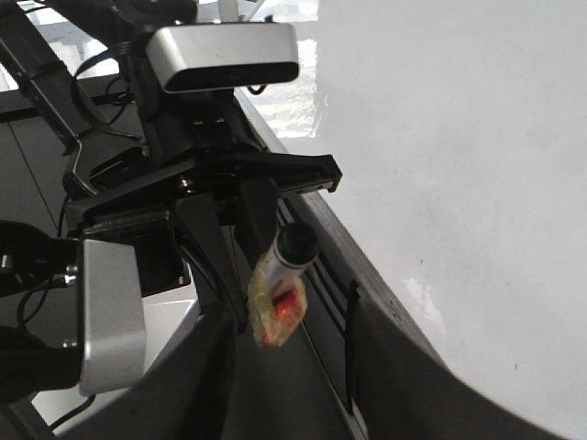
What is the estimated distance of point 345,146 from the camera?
19.66 inches

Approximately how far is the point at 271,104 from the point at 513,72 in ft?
1.208

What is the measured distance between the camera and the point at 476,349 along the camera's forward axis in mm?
298

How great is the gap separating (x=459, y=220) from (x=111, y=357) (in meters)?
0.269

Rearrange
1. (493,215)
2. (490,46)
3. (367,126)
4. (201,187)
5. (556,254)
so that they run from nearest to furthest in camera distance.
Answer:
1. (201,187)
2. (556,254)
3. (493,215)
4. (490,46)
5. (367,126)

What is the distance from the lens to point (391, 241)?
1.270 feet

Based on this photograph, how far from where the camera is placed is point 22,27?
429 mm

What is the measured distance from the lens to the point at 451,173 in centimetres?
37.5

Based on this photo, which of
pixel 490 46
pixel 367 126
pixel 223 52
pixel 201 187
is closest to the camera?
pixel 223 52

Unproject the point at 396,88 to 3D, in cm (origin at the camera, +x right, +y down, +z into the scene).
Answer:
(10.6, -13.0, 47.8)

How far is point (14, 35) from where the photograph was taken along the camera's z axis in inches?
16.59

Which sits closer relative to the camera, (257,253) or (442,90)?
(257,253)

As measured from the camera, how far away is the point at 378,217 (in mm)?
411

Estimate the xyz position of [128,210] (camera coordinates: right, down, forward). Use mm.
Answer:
(-90, 0, 242)

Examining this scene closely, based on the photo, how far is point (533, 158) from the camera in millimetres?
330

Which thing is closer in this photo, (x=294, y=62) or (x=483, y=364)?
(x=294, y=62)

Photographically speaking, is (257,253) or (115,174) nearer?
(257,253)

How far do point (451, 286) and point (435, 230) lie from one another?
0.050 metres

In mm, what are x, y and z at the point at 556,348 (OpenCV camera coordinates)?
(153, 82, 268)

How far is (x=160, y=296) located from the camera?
0.521 m

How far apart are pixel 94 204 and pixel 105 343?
8.6cm

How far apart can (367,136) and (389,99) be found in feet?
0.149

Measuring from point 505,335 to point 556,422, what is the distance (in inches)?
2.15
